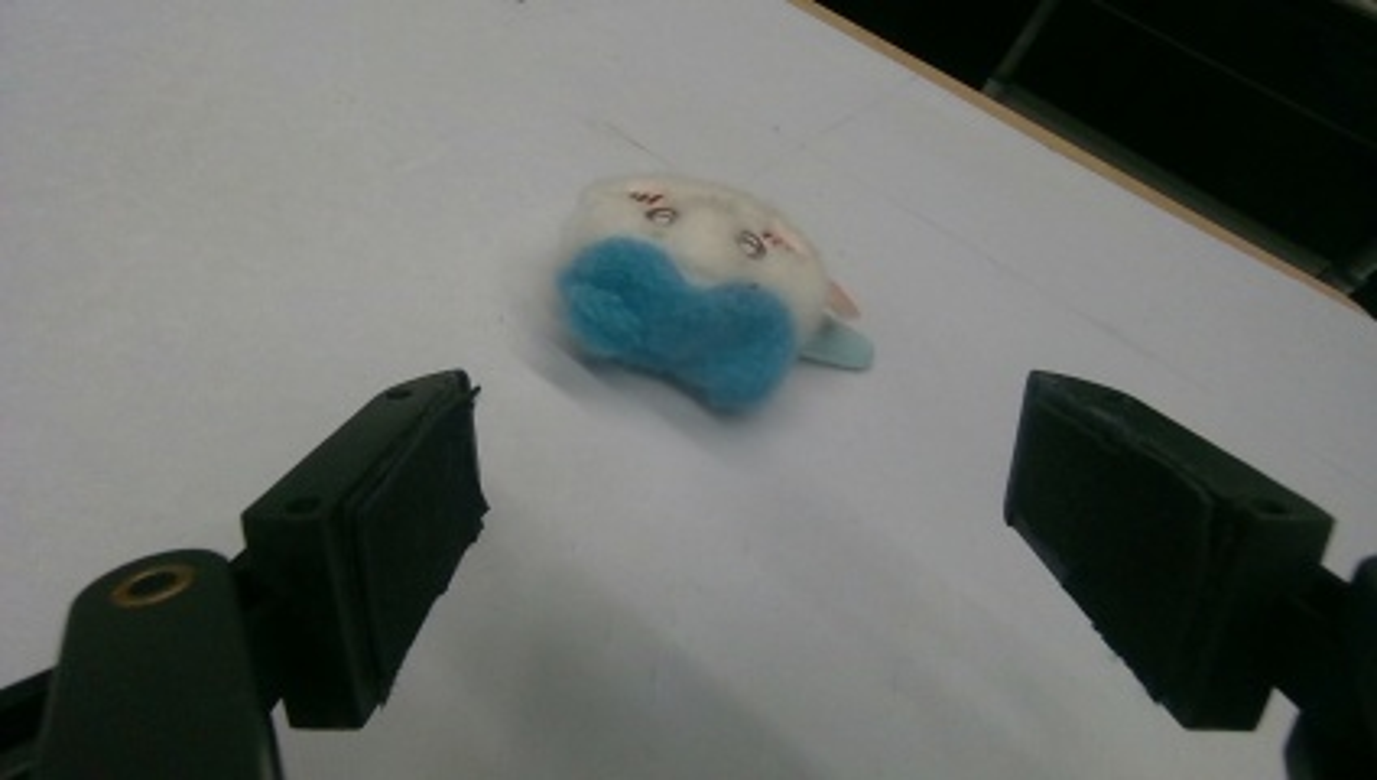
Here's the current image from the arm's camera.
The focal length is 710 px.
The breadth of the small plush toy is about 47 mm.
